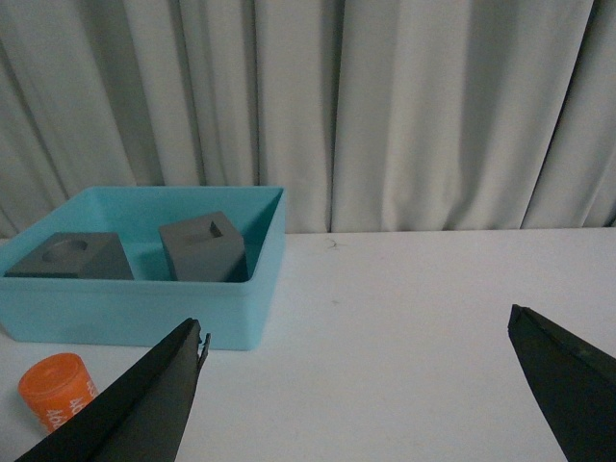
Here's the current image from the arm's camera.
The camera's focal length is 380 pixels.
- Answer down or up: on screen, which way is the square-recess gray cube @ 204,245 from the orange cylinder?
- Up
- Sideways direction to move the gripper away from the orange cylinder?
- Right
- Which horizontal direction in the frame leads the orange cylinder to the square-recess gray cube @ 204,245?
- Right
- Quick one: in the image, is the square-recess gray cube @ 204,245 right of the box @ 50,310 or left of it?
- Right
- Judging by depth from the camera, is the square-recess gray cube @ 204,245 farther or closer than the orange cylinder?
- Farther
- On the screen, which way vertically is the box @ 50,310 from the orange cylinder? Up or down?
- Up
